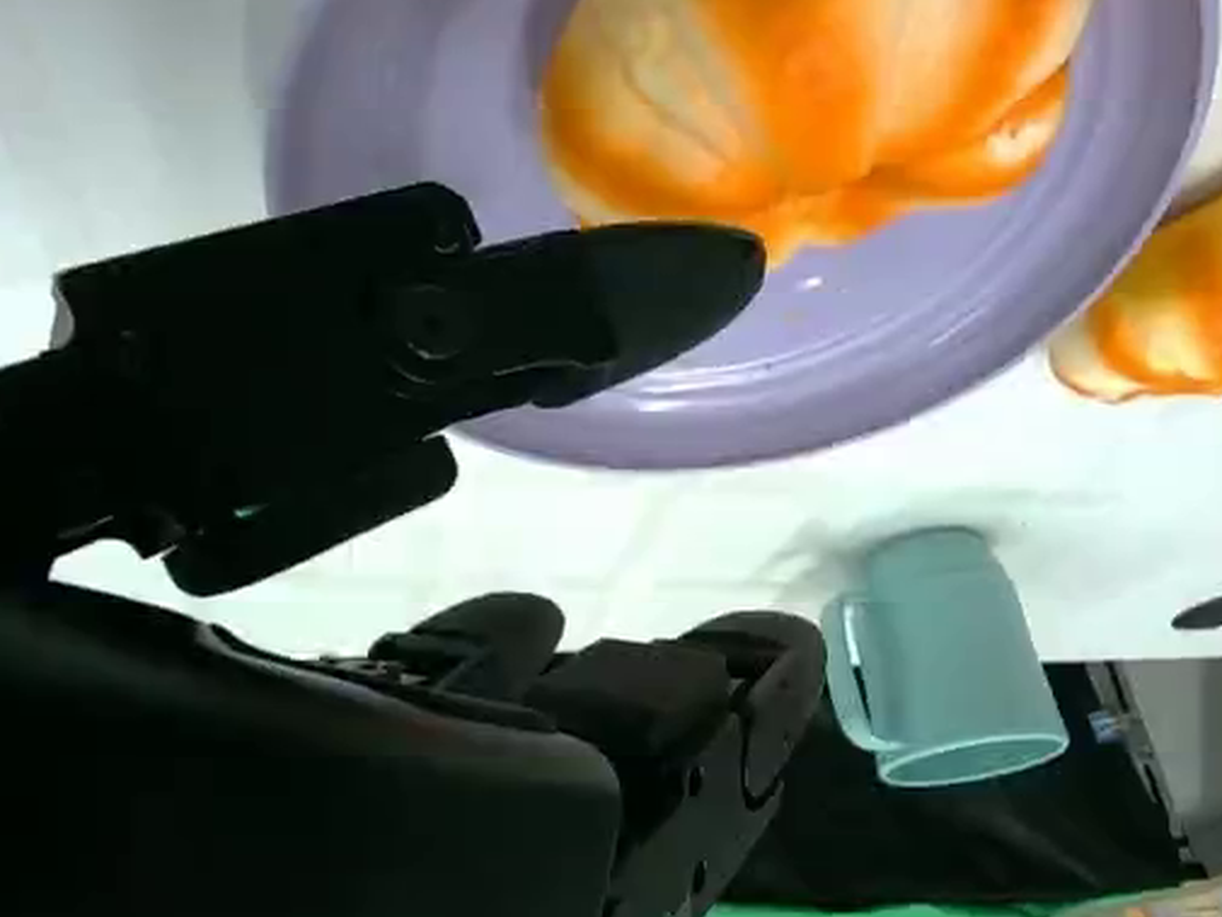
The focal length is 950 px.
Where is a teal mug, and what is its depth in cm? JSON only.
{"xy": [940, 656], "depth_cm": 37.9}
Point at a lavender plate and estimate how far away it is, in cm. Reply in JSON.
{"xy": [833, 381], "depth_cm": 27.8}
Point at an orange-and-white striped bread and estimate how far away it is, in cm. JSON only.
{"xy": [833, 64], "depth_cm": 14.2}
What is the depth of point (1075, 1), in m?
0.153
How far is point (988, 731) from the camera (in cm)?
36.3
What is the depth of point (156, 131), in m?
0.195
